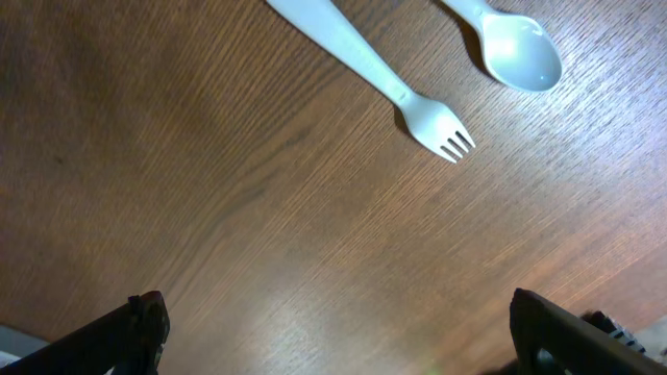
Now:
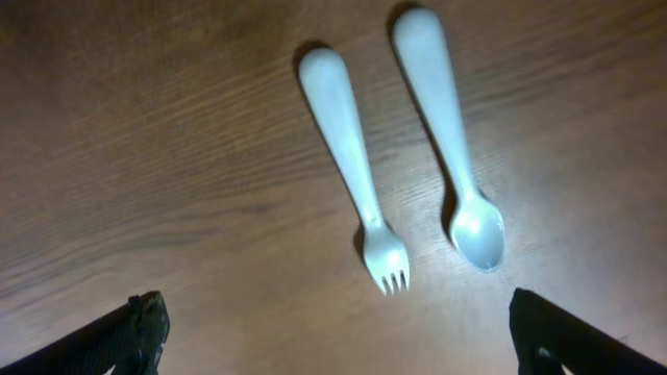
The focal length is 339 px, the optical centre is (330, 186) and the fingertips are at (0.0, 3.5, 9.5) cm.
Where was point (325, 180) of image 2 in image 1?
[340, 81]
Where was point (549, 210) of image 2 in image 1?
out of view
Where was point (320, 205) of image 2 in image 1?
[349, 107]
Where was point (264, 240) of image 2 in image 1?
[319, 160]
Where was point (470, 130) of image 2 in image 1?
out of view
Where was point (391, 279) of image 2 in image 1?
[451, 145]
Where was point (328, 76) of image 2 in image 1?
out of view
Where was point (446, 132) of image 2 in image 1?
out of view
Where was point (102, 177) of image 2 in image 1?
[179, 167]
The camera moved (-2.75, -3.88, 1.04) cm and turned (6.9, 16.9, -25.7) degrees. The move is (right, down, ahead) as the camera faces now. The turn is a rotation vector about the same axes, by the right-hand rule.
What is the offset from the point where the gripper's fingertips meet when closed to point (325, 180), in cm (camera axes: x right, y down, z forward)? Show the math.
Same point in image 1: (340, 81)
Lens distortion: small
Without the rotation = (340, 81) rotated by (-6.9, -16.9, 25.7) degrees = (278, 114)
Disparity in y = 114 - 180 = -66 px
Pixels from centre = 114 - 186 = -72 px
Depth = (focal length × move down - pixels from centre × move ahead) / disparity = (339 × (-3.88) - (-72) × 1.04) / (-66) = (-1315.32 - (-74.88)) / (-66) = -1240.44 / (-66) = 18.8 cm
Right of the camera = (x - centre x) × depth / focal length = (325 - 330) × 18.8 / 339 = -0.3 cm
Down from the camera = (y - centre y) × depth / focal length = (180 - 186) × 18.8 / 339 = -0.3 cm
From the fingertips = (right, down, depth) - fingertips = (-0.3, -0.3, 18.8) - (0.0, 3.5, 9.5) = (-0.3, -3.8, 9.3) cm
Between the fingers? no
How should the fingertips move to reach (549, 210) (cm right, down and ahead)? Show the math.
Same point in image 1: out of view, so can't triangulate
Depth by eye ≈ 21.9 cm
Right of the camera ≈ 14.3 cm
Down from the camera ≈ 1.6 cm
From the fingertips = (right, down, depth) - fingertips = (14.3, 1.6, 21.9) - (0.0, 3.5, 9.5) = (14.3, -1.9, 12.4) cm
Between the fingers? no
